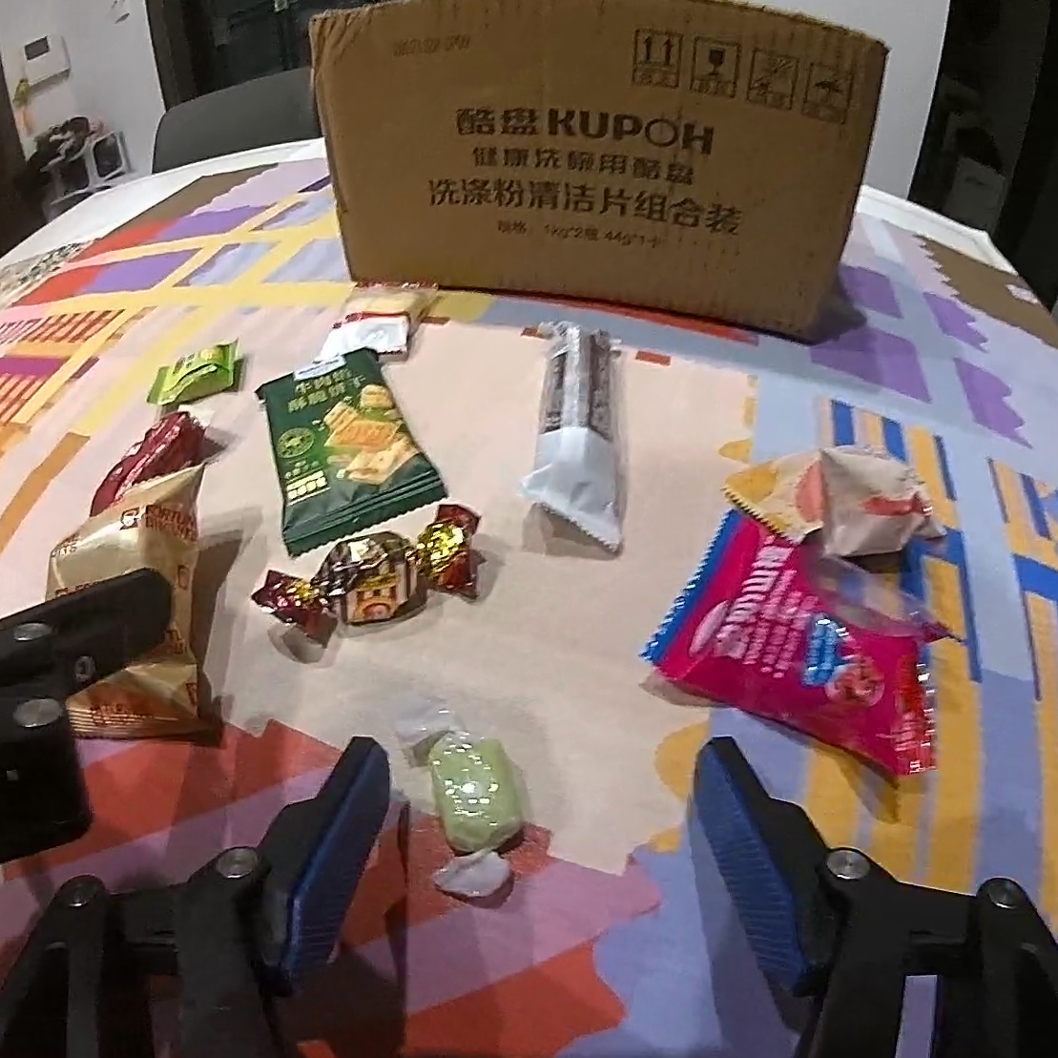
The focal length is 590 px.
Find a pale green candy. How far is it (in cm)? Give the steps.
Pixel: (477, 807)
Edges: (435, 799), (513, 779)
Size in the image = √((513 − 435)² + (799 − 779)²) = 81 px
True size ≈ 1.8 cm
Distance = focal length × true size / size in the image = 590 × 1.8 / 81 = 13.1 cm
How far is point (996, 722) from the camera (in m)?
0.135
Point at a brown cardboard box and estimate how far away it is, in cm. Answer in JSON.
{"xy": [615, 144], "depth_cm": 18.1}
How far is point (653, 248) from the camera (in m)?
0.220
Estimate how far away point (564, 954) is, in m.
0.110
